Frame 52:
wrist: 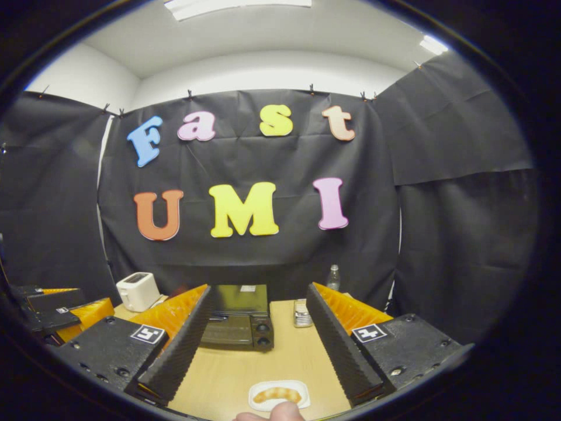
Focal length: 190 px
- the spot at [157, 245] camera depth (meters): 0.85
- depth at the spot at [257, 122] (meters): 1.00
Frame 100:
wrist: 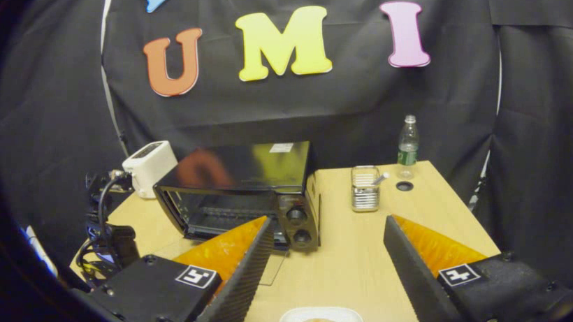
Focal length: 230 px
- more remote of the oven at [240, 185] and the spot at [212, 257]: oven at [240, 185]
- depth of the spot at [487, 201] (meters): 0.77
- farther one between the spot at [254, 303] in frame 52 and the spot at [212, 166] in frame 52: spot at [212, 166] in frame 52
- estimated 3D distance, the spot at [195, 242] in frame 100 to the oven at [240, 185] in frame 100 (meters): 0.28
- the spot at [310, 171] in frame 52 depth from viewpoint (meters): 1.00
